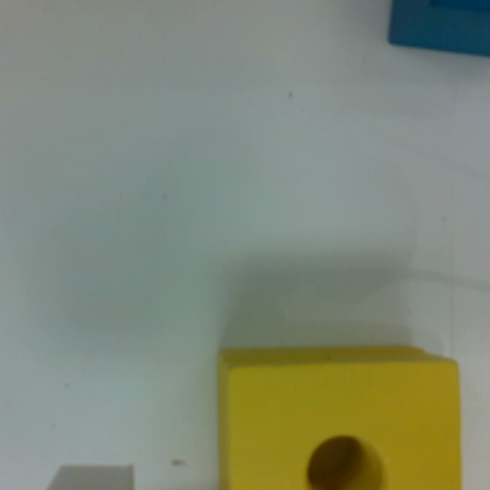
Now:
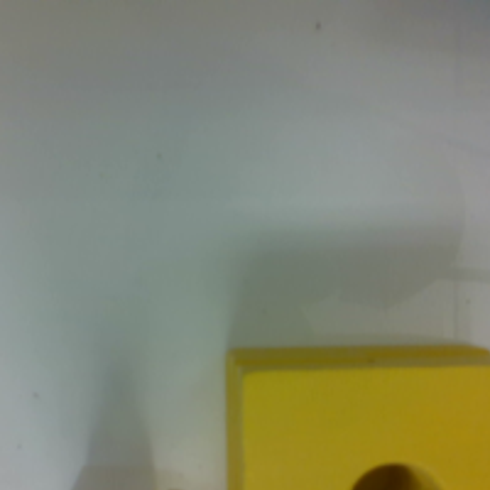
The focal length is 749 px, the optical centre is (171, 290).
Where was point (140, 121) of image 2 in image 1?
[148, 167]
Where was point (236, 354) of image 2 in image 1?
[224, 353]
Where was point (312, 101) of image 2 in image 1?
[285, 150]
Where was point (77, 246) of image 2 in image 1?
[98, 266]
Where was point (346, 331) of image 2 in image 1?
[313, 333]
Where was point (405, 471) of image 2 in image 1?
[354, 442]
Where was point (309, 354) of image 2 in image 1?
[283, 351]
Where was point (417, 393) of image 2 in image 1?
[361, 382]
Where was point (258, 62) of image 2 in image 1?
[242, 119]
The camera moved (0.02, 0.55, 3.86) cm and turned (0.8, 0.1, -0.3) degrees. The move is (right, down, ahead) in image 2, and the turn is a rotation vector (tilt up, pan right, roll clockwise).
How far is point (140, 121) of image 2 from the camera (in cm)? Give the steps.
Same point in image 1: (148, 167)
Lens distortion: small
Without the rotation = (148, 167) rotated by (-0.8, -0.1, 0.3) degrees = (147, 178)
Parallax in y = 178 - 121 = 57 px
Pixels from centre = 178 - 290 = -112 px
Depth = (focal length × move down - pixels from centre × move ahead) / parallax = (749 × 0.55 - (-112) × 3.86) / 57 = (411.95 - (-432.32)) / 57 = 844.27 / 57 = 14.8 cm
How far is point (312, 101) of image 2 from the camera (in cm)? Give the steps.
Same point in image 1: (285, 150)
Lens distortion: small
Without the rotation = (285, 150) rotated by (-0.8, -0.1, 0.3) degrees = (284, 161)
Parallax in y = 161 - 101 = 60 px
Pixels from centre = 161 - 290 = -129 px
Depth = (focal length × move down - pixels from centre × move ahead) / parallax = (749 × 0.55 - (-129) × 3.86) / 60 = (411.95 - (-497.94)) / 60 = 909.89 / 60 = 15.2 cm
